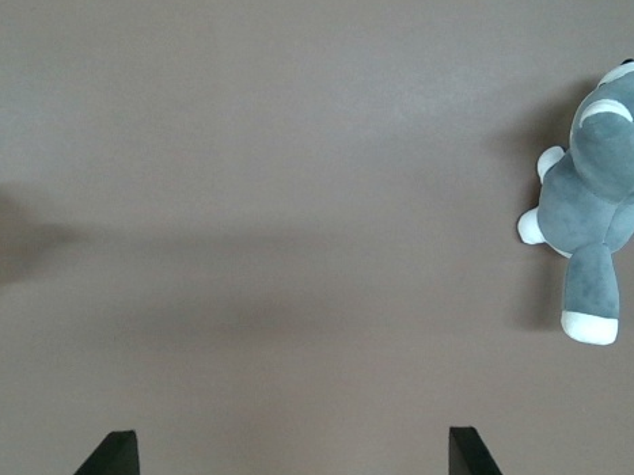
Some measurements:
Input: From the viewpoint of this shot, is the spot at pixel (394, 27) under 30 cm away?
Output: no
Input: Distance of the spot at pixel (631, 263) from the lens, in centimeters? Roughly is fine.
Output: 59 cm
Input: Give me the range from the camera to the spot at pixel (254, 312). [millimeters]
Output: 628 mm
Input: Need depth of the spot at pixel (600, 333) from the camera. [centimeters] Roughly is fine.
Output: 50 cm
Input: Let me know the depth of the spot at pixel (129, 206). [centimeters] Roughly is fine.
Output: 61 cm
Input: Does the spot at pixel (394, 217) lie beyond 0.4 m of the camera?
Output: yes
